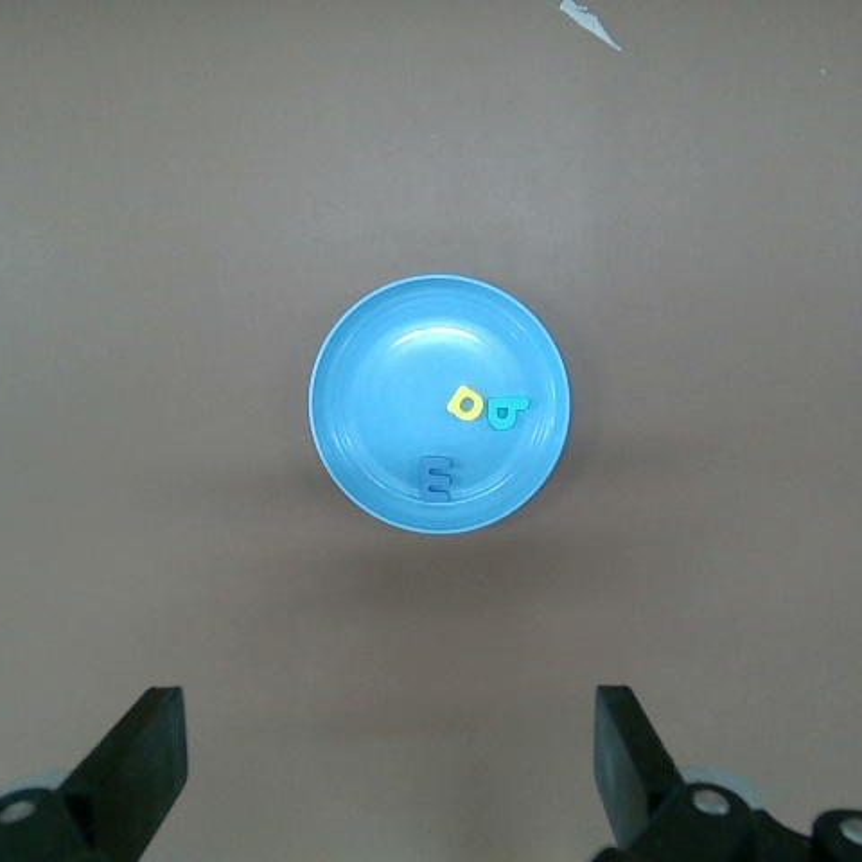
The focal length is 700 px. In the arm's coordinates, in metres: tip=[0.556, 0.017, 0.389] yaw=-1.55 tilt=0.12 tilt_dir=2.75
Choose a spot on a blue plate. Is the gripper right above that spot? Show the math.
Blue plate: at (440, 394)
Spot straight below the gripper: (447, 419)
Gap right in the picture ~ -0.005 m
Gap up in the picture ~ 0.019 m
Picture right, in the arm's axes = (cos(yaw), sin(yaw)) = (cos(-1.55), sin(-1.55)) = (0.021, -1.000)
Picture up, in the arm's axes = (-sin(yaw), cos(yaw)) = (1.000, 0.021)
Move = gap right * picture right + gap up * picture up = -0.005 * (0.021, -1.000) + 0.019 * (1.000, 0.021) = (0.019, 0.005) m
New position = tip + move = (0.556, 0.017) + (0.019, 0.005) = (0.575, 0.022) m
Length of the move = sqrt(0.019**2 + 0.005**2) = 0.01965 m
Lined up (within 0.02 m)? 0.01965 < 0.02, so yes
